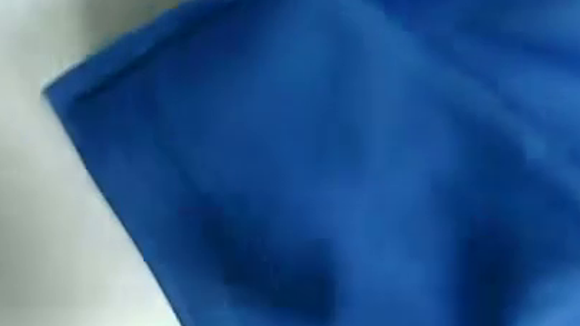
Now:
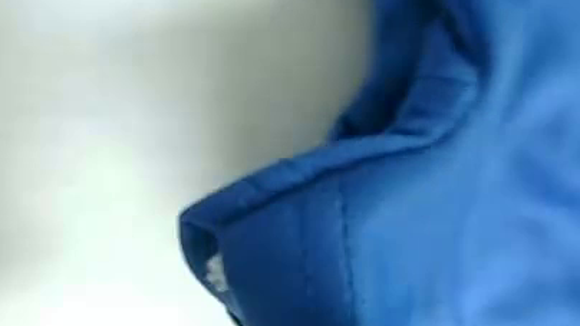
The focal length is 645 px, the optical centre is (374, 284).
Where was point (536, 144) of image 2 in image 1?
out of view
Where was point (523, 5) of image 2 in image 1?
out of view
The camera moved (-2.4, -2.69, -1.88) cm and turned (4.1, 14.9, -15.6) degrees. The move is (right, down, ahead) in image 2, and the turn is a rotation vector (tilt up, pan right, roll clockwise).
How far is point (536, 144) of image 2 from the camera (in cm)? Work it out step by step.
In image 1: out of view, so can't triangulate
Depth ≈ 12.8 cm
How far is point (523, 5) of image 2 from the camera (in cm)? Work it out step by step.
In image 1: out of view, so can't triangulate
Depth ≈ 11.5 cm
